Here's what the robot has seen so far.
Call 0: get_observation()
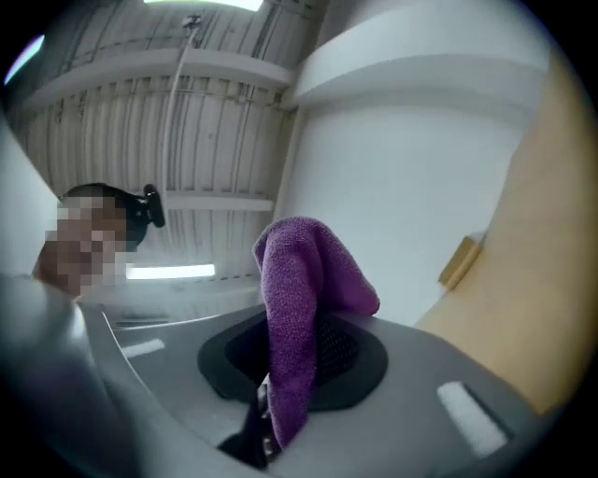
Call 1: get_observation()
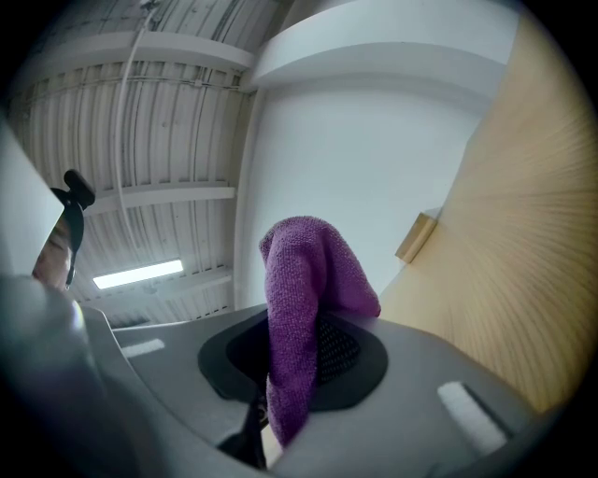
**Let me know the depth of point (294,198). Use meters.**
Around 1.18 metres

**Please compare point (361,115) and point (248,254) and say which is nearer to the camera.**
Point (361,115)

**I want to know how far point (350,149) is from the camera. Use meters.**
Around 0.76 metres

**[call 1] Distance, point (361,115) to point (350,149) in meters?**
Around 0.22 metres

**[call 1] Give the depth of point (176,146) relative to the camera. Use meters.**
Around 1.17 metres

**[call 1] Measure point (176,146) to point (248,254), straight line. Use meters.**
Around 1.67 metres

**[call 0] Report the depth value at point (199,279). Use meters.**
Around 2.18 metres

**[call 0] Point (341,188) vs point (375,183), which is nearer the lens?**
Point (375,183)

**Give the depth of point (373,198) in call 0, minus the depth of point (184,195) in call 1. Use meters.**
-0.46 metres

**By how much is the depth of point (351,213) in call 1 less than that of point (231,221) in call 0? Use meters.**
1.13 metres

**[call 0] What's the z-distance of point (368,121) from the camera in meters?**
Around 0.78 metres

